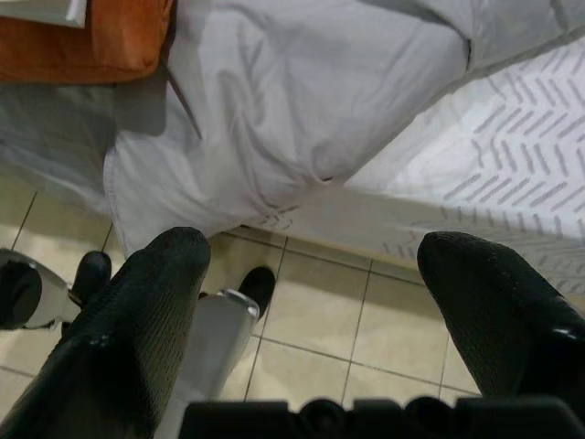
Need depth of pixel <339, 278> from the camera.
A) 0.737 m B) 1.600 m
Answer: A
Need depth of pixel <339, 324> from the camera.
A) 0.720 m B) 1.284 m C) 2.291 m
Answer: A
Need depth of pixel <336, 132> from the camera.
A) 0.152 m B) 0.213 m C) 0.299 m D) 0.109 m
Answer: C
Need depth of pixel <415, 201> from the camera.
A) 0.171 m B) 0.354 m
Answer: B
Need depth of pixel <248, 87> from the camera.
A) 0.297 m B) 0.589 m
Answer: A
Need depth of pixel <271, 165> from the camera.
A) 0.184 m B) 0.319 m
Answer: B
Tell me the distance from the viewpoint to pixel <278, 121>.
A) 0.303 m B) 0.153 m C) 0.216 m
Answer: A
